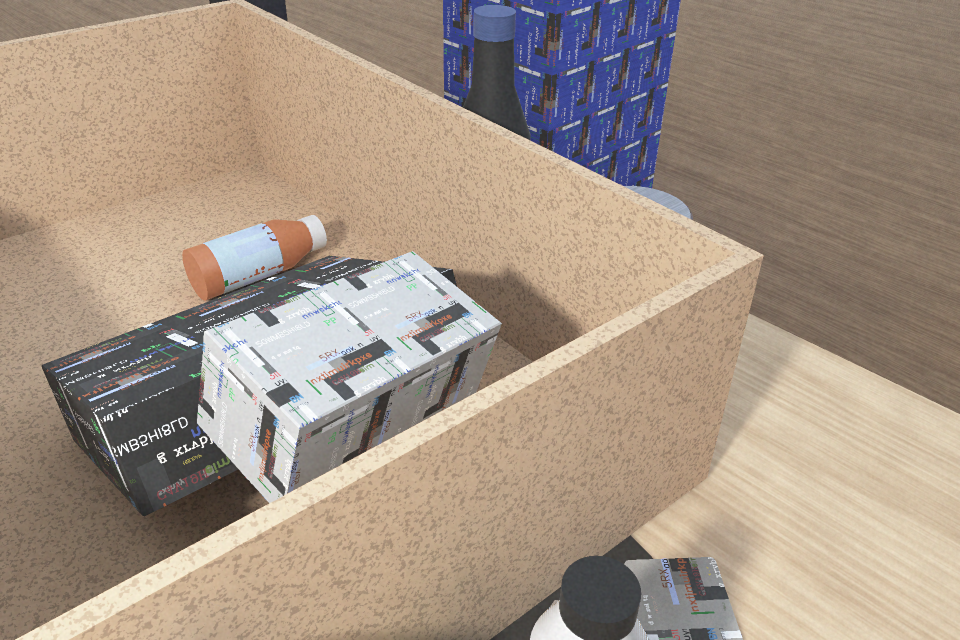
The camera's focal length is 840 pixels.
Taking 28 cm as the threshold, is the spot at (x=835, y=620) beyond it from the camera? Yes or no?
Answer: Yes
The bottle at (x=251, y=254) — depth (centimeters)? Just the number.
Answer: 68.5
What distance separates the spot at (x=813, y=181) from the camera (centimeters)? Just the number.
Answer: 232.1
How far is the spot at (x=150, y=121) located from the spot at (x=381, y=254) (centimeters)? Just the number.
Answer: 26.7
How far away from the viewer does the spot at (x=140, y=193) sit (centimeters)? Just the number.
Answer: 82.8
